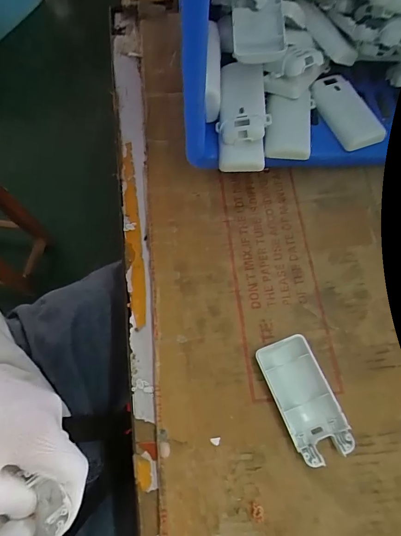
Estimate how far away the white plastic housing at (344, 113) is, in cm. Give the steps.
Edge pixels: (322, 77), (370, 146)
Actual size ~ 8.6 cm
Apparent size = sqrt((370 - 322)**2 + (146 - 77)**2) = 84 px
Focal length ~ 340 px
Distance = focal length * actual size / apparent size = 340 * 8.6 / 84 = 34.8 cm
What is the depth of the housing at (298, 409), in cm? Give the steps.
Edge pixels: (265, 346), (325, 465)
Actual size ~ 11.1 cm
Apparent size = sqrt((325 - 265)**2 + (465 - 346)**2) = 133 px
Distance = focal length * actual size / apparent size = 340 * 11.1 / 133 = 28.4 cm
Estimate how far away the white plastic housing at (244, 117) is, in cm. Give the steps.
Edge pixels: (240, 63), (240, 172)
Actual size ~ 10.5 cm
Apparent size = 172 - 63 = 109 px
Distance = focal length * actual size / apparent size = 340 * 10.5 / 109 = 32.8 cm
